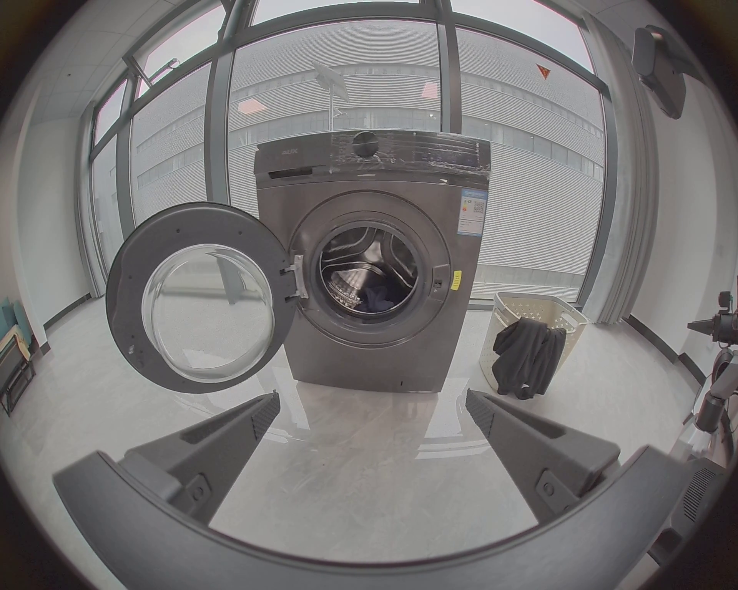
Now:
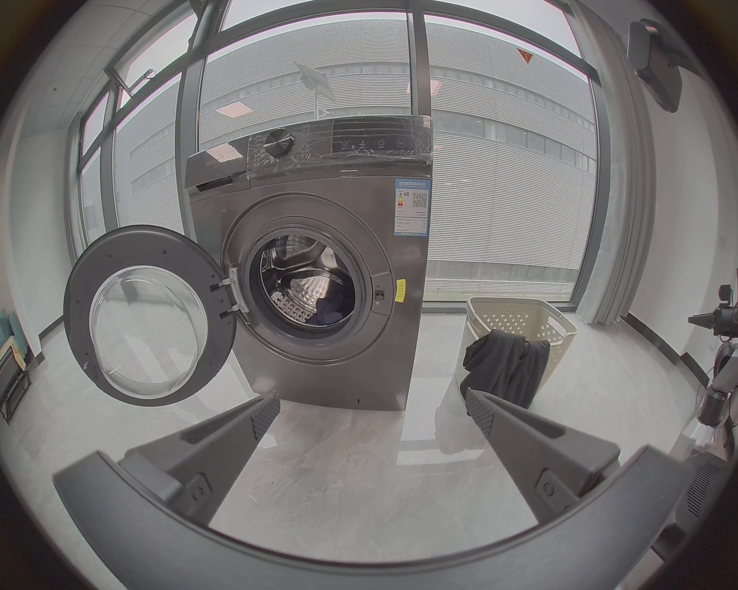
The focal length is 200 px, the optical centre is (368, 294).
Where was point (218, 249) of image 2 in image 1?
[285, 236]
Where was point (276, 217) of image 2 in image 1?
[353, 210]
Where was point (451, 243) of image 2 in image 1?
hidden
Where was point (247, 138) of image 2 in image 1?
[328, 135]
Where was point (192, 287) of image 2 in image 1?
[262, 270]
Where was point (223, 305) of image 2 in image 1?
[289, 289]
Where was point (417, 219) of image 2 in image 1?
[475, 222]
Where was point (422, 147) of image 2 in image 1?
[484, 165]
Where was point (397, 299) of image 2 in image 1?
[452, 287]
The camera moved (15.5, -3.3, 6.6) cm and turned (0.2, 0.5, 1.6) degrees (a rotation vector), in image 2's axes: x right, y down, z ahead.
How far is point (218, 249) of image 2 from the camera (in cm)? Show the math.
In image 1: (285, 236)
Lens distortion: too large to triangulate
Depth ≈ 43.1 cm
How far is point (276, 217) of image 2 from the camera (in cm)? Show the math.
In image 1: (353, 210)
Lens distortion: too large to triangulate
Depth ≈ 39.5 cm
